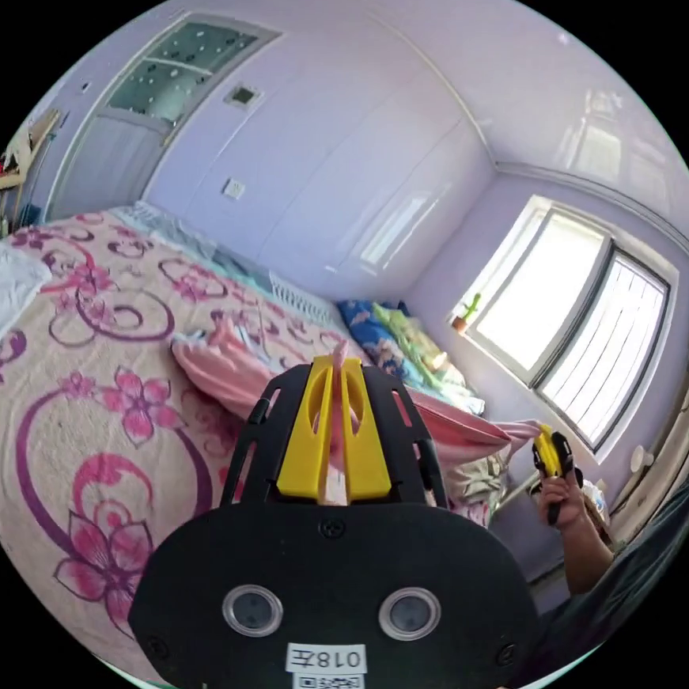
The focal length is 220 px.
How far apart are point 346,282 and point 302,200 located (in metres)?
0.723

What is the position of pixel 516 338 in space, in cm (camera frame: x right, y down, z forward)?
(122.6, -6.0, 131.7)

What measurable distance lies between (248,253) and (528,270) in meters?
2.080

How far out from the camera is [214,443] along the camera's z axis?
0.274 meters

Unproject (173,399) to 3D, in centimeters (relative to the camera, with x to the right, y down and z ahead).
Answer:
(-26.5, 8.3, 27.7)

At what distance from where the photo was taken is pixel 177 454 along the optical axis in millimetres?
217

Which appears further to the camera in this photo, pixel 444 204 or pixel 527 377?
pixel 444 204

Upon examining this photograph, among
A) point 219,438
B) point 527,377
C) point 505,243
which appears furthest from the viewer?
point 505,243

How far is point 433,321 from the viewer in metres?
1.785

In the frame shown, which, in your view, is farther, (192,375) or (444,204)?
(444,204)

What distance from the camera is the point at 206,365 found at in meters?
0.343

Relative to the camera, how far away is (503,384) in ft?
4.073

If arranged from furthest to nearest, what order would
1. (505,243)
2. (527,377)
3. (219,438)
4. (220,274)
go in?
(505,243)
(527,377)
(220,274)
(219,438)

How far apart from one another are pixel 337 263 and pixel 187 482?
166.4 cm

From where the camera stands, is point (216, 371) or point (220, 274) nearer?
point (216, 371)

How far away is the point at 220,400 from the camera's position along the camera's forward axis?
326 mm

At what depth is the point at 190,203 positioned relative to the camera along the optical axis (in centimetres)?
100.8

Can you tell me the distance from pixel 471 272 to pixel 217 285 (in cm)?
185.8

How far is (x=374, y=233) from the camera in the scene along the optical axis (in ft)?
5.349

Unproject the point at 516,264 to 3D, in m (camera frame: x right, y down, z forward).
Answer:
(1.385, -0.660, 1.426)

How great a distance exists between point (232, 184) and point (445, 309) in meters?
1.813

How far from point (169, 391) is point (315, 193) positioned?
1.488 metres

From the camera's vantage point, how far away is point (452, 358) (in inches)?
61.61
